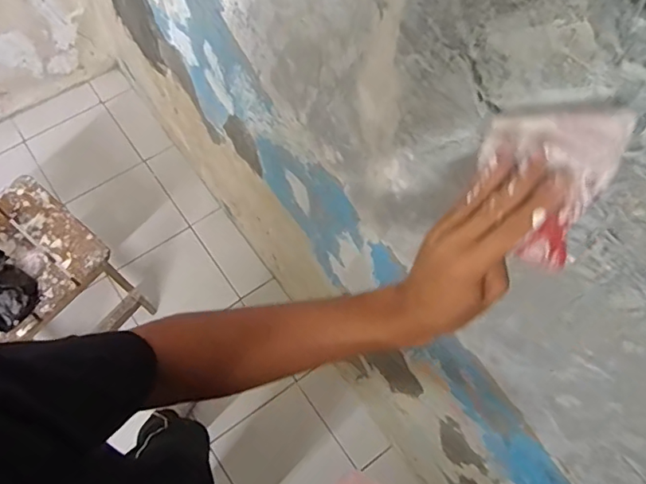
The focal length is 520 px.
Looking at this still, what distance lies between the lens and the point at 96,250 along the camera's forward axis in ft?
3.623

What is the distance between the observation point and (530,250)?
0.379 metres

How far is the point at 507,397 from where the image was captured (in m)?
0.786

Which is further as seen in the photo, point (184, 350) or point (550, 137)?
point (184, 350)

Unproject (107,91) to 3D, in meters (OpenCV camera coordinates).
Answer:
(-0.795, -0.556, 1.866)

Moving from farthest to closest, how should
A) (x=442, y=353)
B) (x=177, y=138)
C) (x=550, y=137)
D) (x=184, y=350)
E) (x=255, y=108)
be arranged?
(x=177, y=138)
(x=255, y=108)
(x=442, y=353)
(x=184, y=350)
(x=550, y=137)

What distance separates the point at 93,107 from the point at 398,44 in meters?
1.624

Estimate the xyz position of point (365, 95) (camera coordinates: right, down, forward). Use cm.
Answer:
(5.0, -17.6, 63.2)

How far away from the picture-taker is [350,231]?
2.969 ft

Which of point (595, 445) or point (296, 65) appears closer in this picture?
point (595, 445)

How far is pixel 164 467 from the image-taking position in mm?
637

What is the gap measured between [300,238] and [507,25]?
109.6 centimetres

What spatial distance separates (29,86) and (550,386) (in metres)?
1.841

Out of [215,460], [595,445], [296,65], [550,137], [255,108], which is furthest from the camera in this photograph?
[215,460]

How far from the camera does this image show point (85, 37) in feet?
5.709

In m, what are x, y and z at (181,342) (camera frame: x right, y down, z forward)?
(-0.121, 0.086, 0.438)

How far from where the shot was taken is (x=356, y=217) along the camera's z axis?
865 millimetres

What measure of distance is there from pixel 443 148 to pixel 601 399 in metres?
0.323

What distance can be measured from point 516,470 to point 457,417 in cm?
13.3

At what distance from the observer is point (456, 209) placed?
0.428 metres

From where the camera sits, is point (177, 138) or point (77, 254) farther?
point (177, 138)

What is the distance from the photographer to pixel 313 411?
1.490 meters

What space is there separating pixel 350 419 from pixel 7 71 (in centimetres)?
155.9
